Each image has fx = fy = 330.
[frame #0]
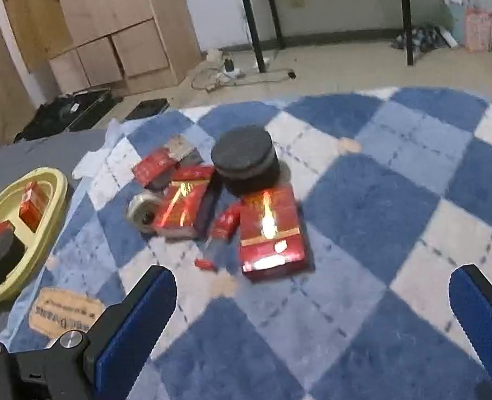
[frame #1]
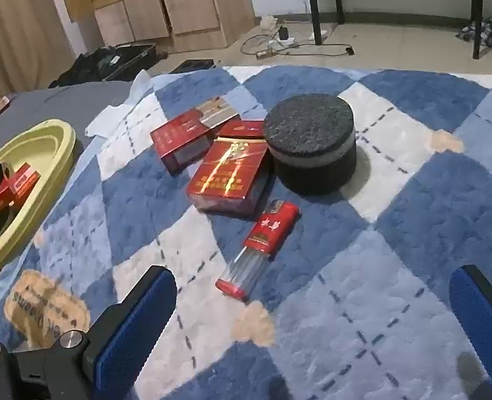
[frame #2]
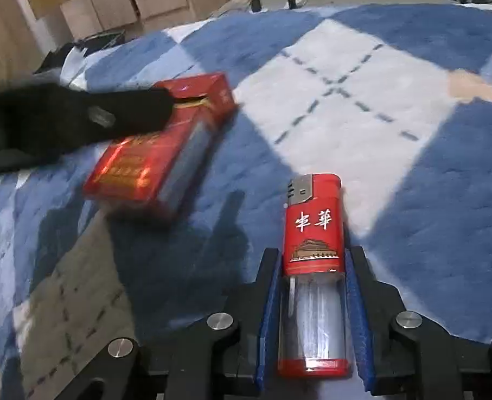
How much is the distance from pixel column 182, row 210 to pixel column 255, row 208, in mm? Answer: 41
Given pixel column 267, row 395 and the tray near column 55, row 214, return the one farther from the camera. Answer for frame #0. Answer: tray near column 55, row 214
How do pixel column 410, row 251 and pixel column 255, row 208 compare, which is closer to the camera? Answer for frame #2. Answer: pixel column 410, row 251
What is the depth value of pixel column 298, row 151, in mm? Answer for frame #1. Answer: 248
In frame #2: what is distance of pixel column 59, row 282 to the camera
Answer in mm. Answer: 181
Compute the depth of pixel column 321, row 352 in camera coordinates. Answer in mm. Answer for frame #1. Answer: 201
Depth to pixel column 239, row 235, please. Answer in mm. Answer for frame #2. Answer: 155
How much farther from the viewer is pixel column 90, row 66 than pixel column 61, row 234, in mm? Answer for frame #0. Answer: 1628
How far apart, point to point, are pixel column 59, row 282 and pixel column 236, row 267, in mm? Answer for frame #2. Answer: 117
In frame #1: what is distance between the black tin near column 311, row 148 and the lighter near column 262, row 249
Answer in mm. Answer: 85
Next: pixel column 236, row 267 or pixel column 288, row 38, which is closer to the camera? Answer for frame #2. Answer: pixel column 236, row 267
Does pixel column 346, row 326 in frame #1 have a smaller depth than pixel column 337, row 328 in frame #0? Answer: Yes.
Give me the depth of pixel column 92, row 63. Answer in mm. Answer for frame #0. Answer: 2134
